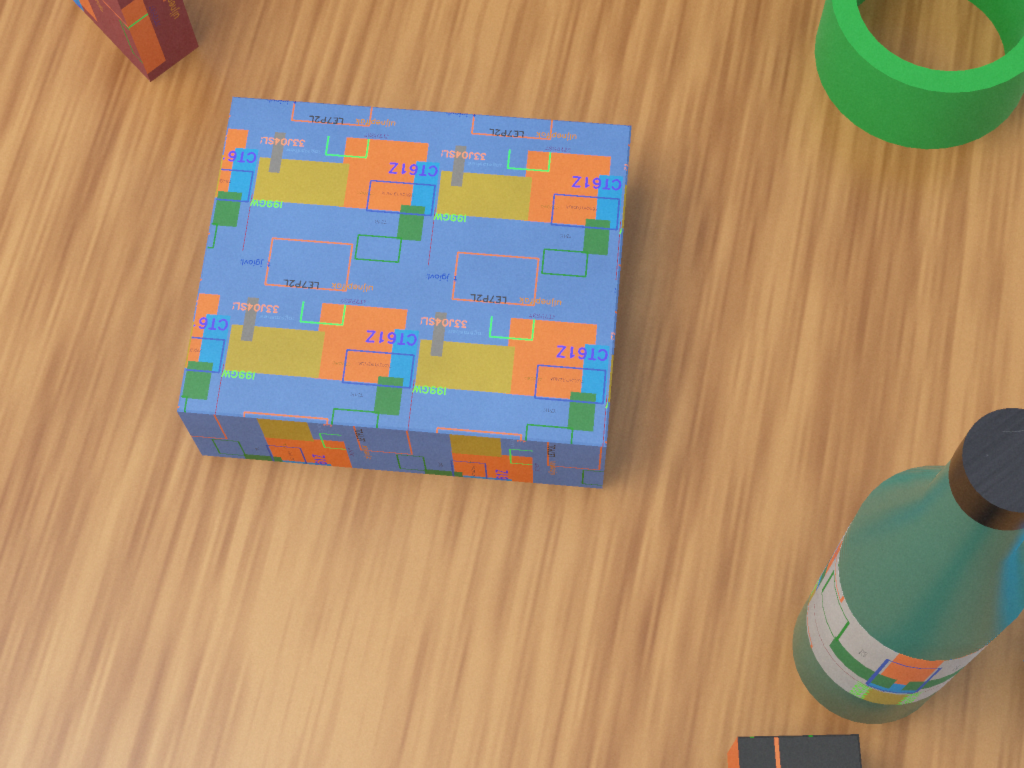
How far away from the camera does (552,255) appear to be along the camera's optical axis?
68.3cm

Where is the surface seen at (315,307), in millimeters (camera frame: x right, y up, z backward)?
(-78, 30, -676)

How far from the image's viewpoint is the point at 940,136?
74.7 cm

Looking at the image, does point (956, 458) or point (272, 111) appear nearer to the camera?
point (956, 458)

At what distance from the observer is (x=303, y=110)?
0.709 metres

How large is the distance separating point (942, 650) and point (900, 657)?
0.84 inches

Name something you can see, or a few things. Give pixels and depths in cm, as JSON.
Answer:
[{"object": "box", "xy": [410, 292], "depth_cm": 67.8}]

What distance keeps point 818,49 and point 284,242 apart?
0.261m

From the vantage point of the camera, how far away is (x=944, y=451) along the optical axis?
706 millimetres

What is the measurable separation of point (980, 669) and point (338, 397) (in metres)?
0.275

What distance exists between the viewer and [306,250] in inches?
26.99

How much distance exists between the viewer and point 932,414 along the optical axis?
2.335 ft

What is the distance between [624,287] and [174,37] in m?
0.232

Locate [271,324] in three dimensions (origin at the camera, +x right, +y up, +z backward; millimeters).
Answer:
(-95, 24, -674)

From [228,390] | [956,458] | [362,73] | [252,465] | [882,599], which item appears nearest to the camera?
[956,458]

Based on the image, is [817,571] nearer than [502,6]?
Yes

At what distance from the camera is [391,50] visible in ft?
2.565

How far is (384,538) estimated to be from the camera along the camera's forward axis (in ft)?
2.285
